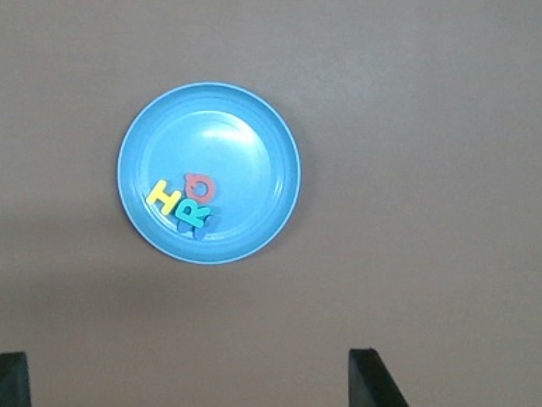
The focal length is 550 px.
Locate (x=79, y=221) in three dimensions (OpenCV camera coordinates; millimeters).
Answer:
(-216, 20, 600)

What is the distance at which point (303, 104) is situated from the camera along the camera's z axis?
1.994 feet

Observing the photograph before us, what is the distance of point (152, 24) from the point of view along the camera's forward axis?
1.906 feet

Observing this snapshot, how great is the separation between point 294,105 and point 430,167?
6.69 inches

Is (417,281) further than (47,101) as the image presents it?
Yes

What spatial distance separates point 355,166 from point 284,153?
0.085 meters

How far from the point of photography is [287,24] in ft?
1.952

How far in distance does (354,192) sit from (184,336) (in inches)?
9.95

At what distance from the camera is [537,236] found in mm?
651

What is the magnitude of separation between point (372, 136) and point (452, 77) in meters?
0.112

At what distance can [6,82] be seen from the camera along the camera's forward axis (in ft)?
1.881

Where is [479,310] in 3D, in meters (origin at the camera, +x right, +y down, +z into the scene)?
(0.239, 0.122, 0.656)

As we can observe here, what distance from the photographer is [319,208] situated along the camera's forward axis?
0.624 meters

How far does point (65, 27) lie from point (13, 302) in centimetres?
31.6

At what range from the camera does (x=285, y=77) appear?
60.2cm

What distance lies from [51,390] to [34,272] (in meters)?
0.139

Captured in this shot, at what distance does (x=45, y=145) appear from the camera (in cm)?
58.6

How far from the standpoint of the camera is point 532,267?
0.655 metres

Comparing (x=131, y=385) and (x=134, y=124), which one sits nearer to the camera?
(x=134, y=124)

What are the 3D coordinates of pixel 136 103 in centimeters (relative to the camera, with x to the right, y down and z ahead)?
(-14.9, -11.2, 59.0)

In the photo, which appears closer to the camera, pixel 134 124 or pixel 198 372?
pixel 134 124
